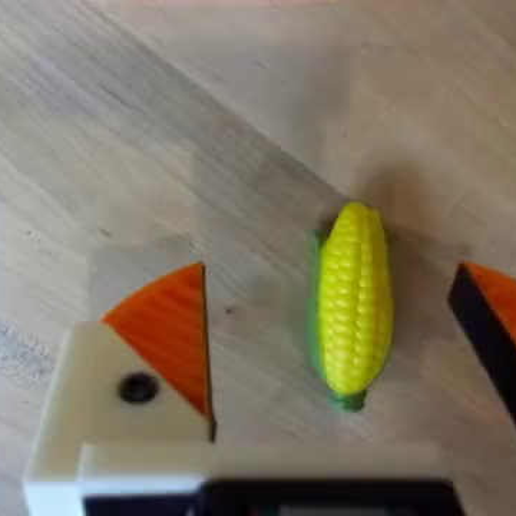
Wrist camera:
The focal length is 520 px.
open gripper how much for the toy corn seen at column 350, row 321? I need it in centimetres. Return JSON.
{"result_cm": 3.5}
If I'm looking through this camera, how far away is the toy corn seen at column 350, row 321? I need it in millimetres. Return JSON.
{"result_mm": 224}
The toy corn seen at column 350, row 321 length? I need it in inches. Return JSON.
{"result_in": 3.7}
